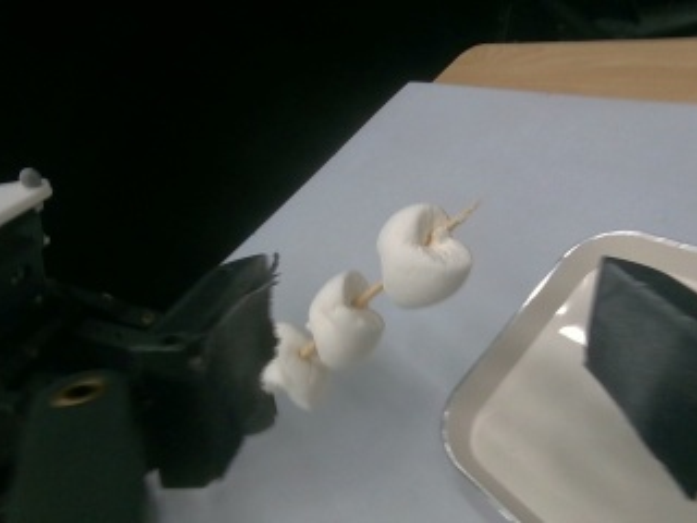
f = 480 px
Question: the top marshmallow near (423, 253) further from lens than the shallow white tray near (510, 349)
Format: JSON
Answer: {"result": false}

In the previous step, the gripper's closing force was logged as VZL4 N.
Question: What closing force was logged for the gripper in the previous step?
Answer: The logged closing force was VZL4 N.

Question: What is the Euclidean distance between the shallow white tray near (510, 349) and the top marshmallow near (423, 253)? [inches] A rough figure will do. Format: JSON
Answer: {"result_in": 6}

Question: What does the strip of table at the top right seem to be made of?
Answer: It seems to be made of light-coloured wood.

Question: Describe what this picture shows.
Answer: Three white, marshmallow-like pieces on a thin stick are seen between dark gripper jaws, with a shallow pale tray on a light grey surface to the right.

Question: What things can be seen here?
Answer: White marshmallow-like pieces, thin stick, pale tray, dark gripper jaws, light grey surface, wooden edge

